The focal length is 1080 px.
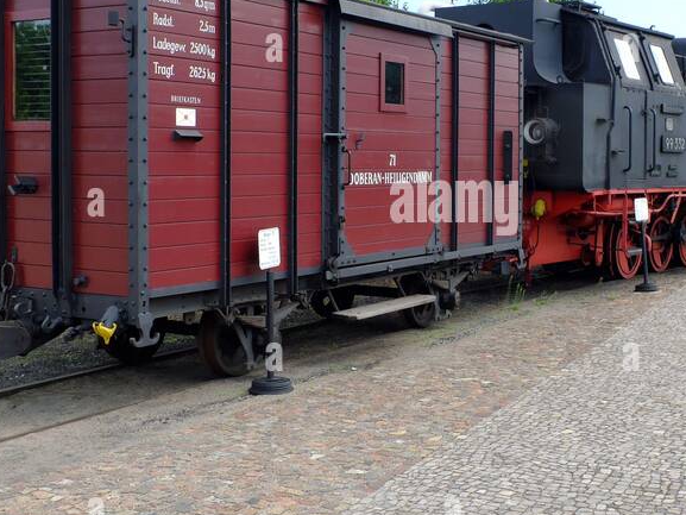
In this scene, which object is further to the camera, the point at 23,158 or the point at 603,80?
the point at 603,80

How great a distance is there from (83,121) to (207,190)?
97 centimetres

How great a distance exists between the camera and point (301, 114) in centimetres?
894

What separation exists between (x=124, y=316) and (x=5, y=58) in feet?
7.09

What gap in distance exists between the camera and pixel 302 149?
354 inches

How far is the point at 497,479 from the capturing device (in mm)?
5969

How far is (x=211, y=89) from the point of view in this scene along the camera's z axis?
7.98 m

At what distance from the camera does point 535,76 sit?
45.2 feet

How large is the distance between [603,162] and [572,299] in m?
1.88

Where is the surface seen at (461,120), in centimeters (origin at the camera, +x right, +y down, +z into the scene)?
(123, -142, 1116)

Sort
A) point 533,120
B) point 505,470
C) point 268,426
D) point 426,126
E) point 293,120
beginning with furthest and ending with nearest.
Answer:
point 533,120 → point 426,126 → point 293,120 → point 268,426 → point 505,470

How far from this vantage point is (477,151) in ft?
37.8

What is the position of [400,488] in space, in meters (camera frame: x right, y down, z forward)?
(0.31, 1.25, 5.86)

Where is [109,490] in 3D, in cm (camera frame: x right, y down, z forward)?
(-124, 125, 597)

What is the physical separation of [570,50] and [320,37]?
6.17 metres

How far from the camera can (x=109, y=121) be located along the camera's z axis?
7570 mm

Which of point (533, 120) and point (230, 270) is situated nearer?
point (230, 270)

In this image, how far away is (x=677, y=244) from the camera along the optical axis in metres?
17.2

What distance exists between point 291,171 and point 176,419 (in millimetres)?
2312

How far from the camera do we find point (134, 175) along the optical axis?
7.44 metres

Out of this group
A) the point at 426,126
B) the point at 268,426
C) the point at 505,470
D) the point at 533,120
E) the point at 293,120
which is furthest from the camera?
the point at 533,120

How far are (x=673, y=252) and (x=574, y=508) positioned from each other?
41.6ft
